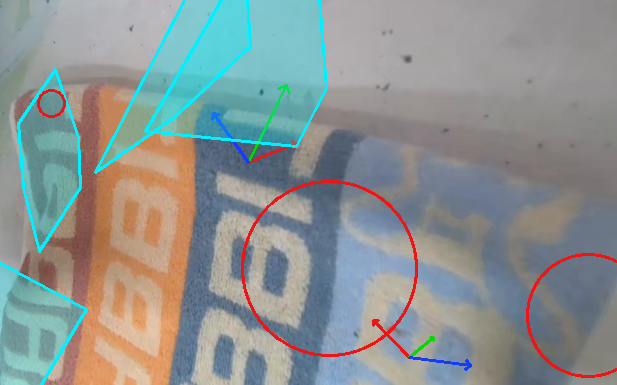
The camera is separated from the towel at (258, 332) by 0.160 meters.
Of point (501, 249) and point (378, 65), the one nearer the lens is point (501, 249).
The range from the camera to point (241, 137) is 0.153 meters.
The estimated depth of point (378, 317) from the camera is 0.142 meters.
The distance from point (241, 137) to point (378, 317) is 0.071 meters.
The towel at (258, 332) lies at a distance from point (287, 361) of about 0.014 meters.
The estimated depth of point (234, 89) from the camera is 0.171 meters.
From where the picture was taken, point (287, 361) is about 0.156 meters away.
